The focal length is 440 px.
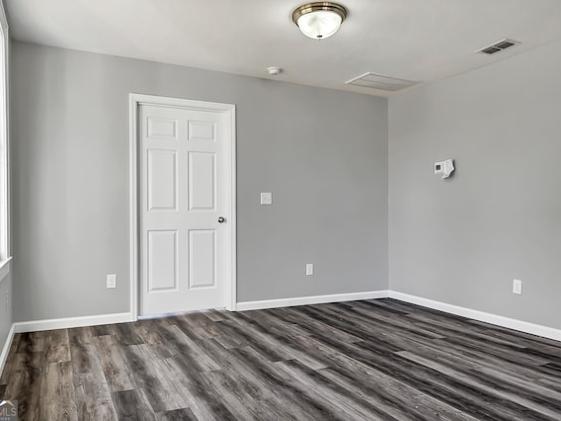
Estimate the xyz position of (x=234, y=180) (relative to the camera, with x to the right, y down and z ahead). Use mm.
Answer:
(-469, -307, 4444)

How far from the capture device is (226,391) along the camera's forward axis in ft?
8.16

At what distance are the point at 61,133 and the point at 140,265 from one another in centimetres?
136

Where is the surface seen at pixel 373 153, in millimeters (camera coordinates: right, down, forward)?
(1120, -682, 5269)

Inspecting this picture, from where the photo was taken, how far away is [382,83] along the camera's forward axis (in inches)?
186

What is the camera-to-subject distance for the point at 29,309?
3.62 metres

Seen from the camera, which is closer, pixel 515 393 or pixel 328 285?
pixel 515 393

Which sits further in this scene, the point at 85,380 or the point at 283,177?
the point at 283,177

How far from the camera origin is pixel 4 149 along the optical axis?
316 centimetres

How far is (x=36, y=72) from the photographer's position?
3.67 m

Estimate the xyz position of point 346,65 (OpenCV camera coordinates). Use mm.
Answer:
(630, -1391, 4211)

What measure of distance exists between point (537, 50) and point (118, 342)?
4.17 meters

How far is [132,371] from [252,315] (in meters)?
1.65

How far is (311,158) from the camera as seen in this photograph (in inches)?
193

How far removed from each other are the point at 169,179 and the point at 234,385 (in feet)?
7.55

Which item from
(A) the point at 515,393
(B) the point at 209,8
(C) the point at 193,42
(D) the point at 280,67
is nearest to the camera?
(A) the point at 515,393

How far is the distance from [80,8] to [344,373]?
304 centimetres

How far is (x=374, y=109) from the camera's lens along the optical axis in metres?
5.28

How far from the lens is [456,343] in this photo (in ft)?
11.3

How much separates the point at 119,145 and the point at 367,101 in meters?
2.91

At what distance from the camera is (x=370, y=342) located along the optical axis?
11.3 ft

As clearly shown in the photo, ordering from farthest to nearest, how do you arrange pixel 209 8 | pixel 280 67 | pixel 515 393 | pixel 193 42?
pixel 280 67 → pixel 193 42 → pixel 209 8 → pixel 515 393
